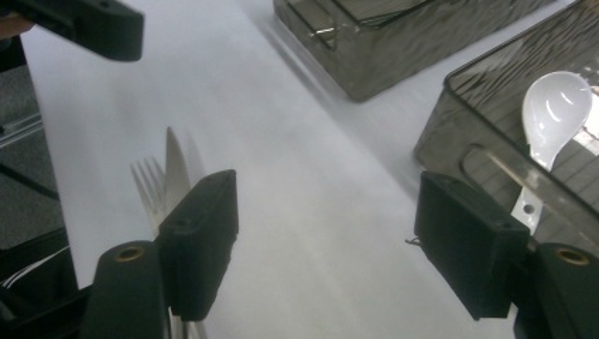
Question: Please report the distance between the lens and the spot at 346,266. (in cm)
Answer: 20 cm

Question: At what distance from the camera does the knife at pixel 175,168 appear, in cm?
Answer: 22 cm

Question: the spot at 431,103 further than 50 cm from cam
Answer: No

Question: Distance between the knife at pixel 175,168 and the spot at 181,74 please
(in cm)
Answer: 11 cm

